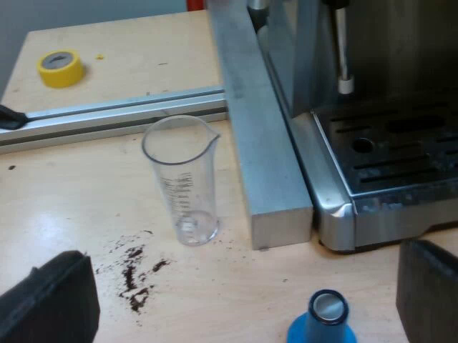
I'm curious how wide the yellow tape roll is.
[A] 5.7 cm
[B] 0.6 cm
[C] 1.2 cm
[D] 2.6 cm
A
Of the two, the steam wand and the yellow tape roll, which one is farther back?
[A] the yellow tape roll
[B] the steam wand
A
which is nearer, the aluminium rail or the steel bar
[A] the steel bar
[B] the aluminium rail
A
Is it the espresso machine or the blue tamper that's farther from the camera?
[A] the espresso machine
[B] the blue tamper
A
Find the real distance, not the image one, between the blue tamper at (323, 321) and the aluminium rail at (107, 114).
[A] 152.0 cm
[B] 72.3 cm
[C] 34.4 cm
C
